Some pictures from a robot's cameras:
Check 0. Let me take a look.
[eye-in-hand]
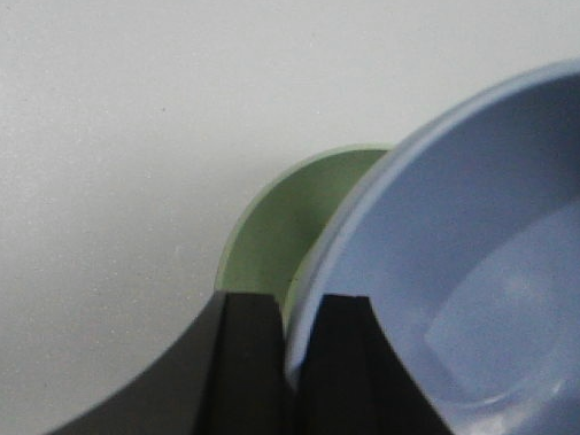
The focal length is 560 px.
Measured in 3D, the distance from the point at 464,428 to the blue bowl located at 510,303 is 3.7cm.
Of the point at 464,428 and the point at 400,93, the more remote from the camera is the point at 400,93.
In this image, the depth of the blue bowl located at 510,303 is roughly 15.9cm.
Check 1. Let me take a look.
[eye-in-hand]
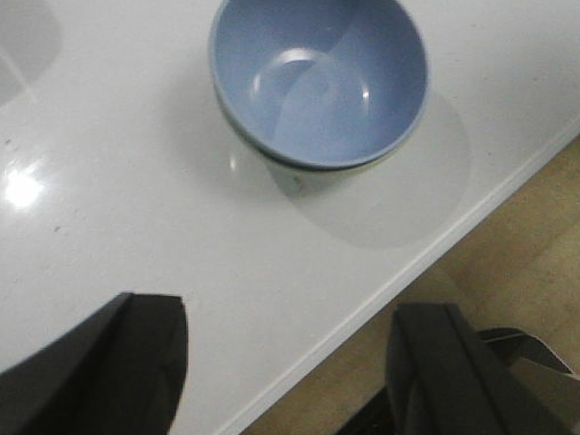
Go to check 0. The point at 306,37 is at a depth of 28.7cm.
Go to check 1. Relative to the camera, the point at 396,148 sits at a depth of 32.3cm.
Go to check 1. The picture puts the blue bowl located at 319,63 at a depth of 39.4cm.
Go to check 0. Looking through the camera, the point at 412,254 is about 14.7cm away.
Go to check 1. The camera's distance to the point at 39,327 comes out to 34.7cm.
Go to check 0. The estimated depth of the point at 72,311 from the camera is 26.5cm.
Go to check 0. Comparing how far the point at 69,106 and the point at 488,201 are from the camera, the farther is the point at 69,106.
